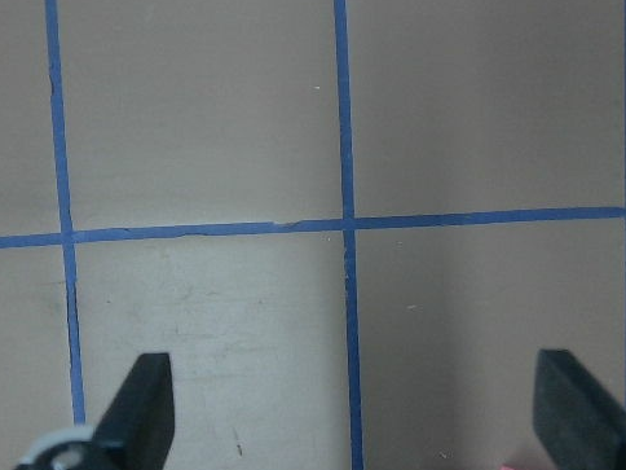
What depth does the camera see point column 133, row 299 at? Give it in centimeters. 51.6cm from the camera.
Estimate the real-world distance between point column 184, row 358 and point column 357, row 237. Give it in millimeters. That's roughly 181mm.
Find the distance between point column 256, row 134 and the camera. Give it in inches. That's 19.8in.
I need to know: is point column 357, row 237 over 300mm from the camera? yes
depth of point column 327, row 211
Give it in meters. Point column 327, row 211 sits about 0.510m away.
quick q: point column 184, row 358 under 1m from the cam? yes
